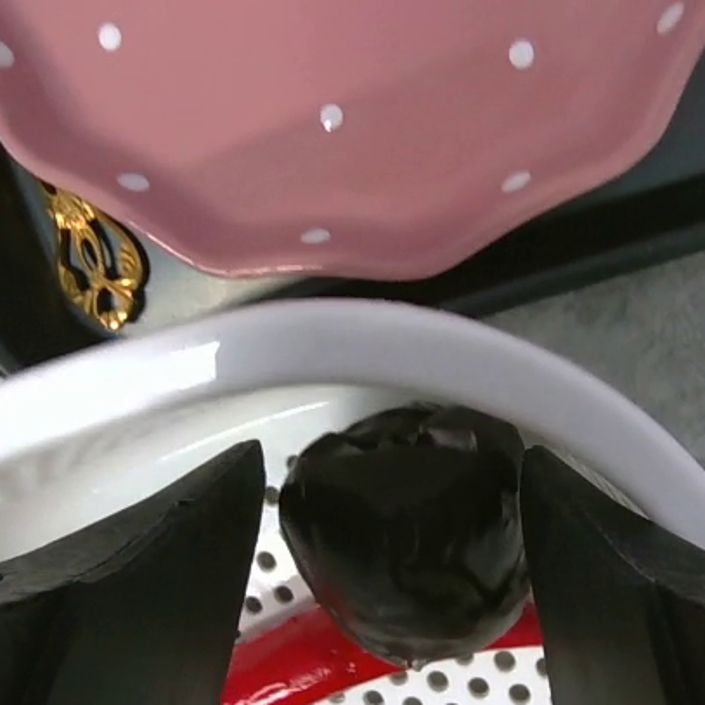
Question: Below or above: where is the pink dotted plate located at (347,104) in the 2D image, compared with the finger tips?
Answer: In the 2D image, the pink dotted plate located at (347,104) is above the finger tips.

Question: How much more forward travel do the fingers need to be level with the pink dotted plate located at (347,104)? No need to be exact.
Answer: 3 in or so.

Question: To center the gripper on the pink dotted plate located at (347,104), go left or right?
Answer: Left, as far as I can tell.

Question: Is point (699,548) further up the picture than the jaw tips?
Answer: No.

